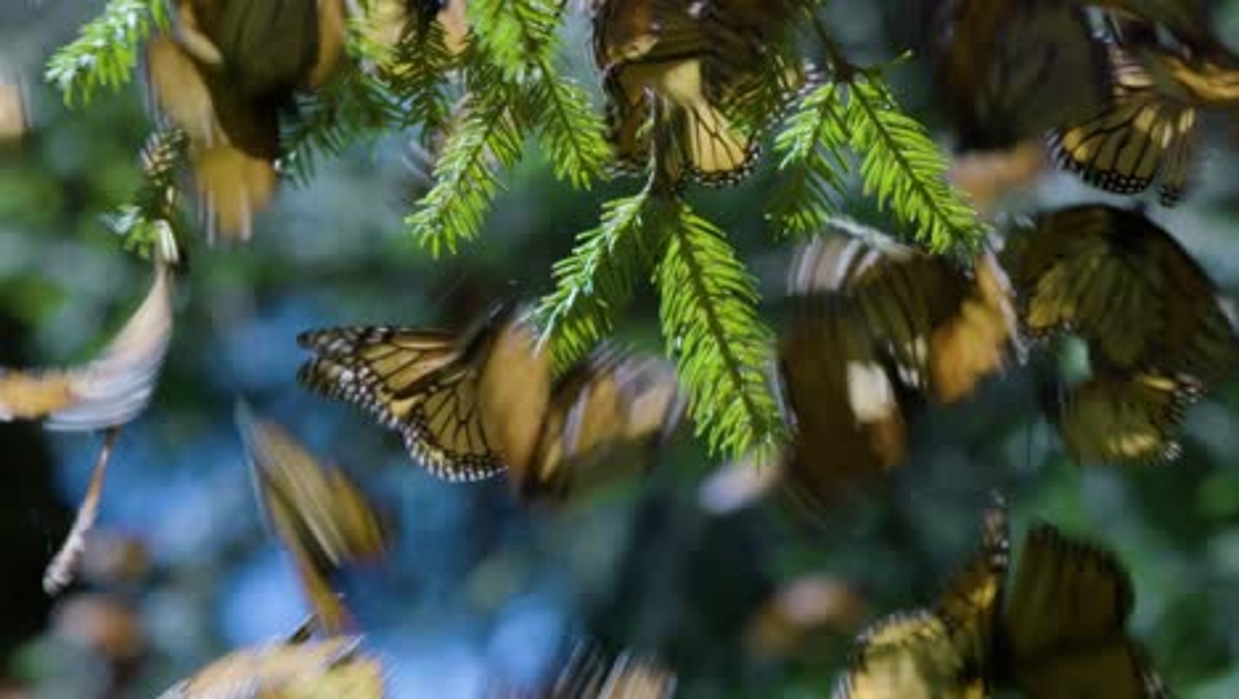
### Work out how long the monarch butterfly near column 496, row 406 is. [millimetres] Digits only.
86

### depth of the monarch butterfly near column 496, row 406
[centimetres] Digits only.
49.5

